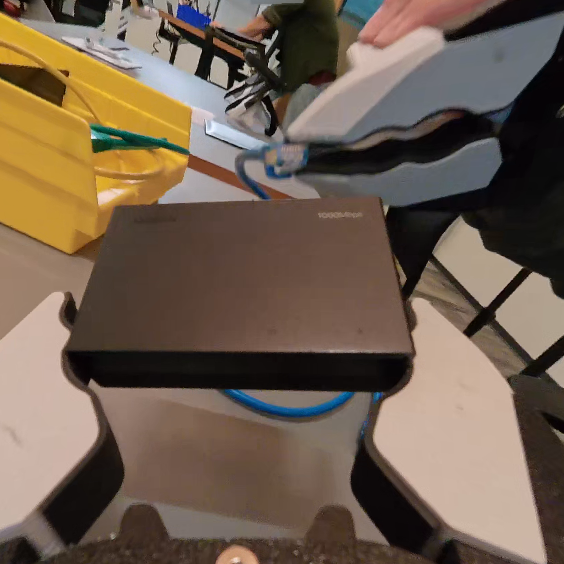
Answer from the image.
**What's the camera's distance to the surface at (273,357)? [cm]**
8.5 centimetres.

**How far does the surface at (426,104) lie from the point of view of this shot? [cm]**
14.6 centimetres.

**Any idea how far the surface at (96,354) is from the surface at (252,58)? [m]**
1.071 metres.

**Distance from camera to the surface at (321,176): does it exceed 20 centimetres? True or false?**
False.

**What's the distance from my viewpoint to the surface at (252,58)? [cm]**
98.8 centimetres.

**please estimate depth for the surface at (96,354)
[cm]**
8.4 centimetres.

